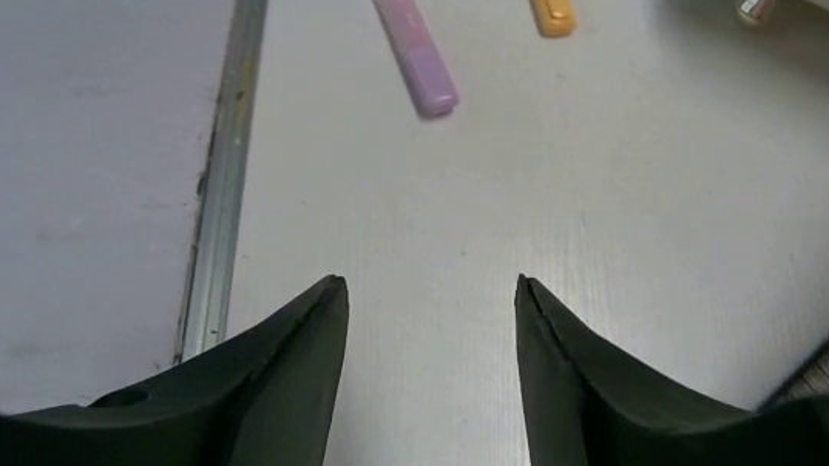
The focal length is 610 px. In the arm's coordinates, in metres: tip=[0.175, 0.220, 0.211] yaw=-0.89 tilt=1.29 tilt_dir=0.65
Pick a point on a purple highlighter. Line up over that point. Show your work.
Purple highlighter: at (433, 91)
Going straight down, the gripper lands at: (410, 395)
Offset right in the image ≈ 0.008 m
Offset up in the image ≈ 0.184 m
Image right, in the arm's axes = (cos(yaw), sin(yaw)) = (cos(-0.89), sin(-0.89)) = (0.629, -0.777)
Image up, in the arm's axes = (-sin(yaw), cos(yaw)) = (0.777, 0.629)
Move = offset right · image right + offset up · image up = 0.008 · (0.629, -0.777) + 0.184 · (0.777, 0.629) = (0.148, 0.110) m
Goal = tip + move = (0.175, 0.220) + (0.148, 0.110) = (0.323, 0.330) m
Distance to move = √(0.148² + 0.110²) = 0.184 m
Lined up to begin with (within 0.02 m)? 0.184 ≥ 0.02, so no
